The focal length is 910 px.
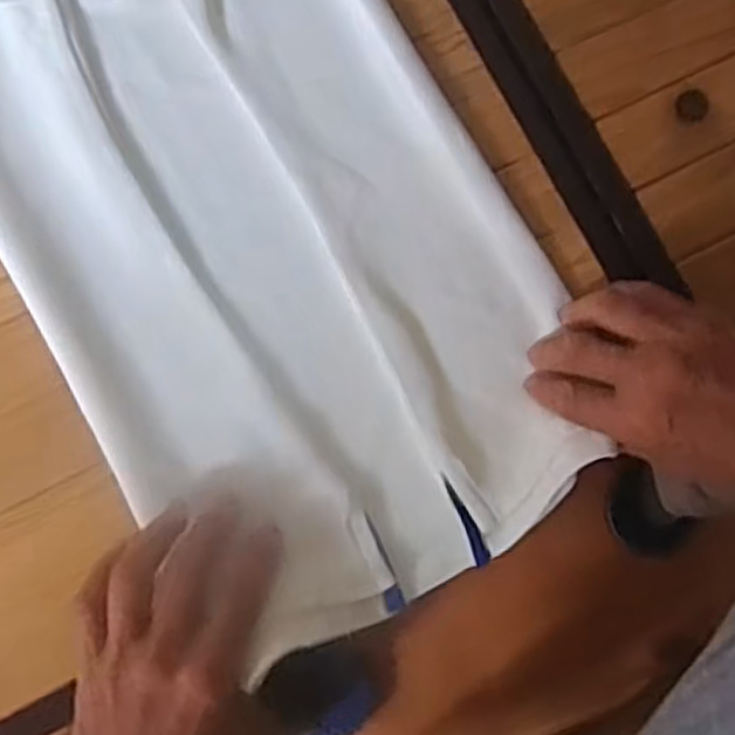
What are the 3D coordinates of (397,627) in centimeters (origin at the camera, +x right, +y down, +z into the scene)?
(3.1, 23.6, 83.4)

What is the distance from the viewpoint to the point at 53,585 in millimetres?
553

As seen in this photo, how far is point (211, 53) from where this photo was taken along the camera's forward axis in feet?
1.824

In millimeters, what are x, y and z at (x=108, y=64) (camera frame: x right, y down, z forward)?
(-153, -183, 562)

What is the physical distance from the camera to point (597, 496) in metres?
0.831

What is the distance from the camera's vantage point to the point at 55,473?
1.827 feet

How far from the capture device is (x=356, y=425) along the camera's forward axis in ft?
1.677

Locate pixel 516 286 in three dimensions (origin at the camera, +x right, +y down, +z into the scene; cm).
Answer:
(8.7, -4.7, 51.5)

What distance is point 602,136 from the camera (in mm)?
528

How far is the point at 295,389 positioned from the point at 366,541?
0.094m

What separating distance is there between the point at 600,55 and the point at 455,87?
9.0cm

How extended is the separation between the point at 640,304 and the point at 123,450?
0.289 meters

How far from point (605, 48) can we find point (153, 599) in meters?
0.402

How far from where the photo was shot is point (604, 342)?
44.9cm

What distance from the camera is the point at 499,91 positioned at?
541mm

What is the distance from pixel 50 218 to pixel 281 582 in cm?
24.9

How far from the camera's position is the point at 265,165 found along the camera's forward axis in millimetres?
541

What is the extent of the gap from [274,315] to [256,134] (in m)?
0.111
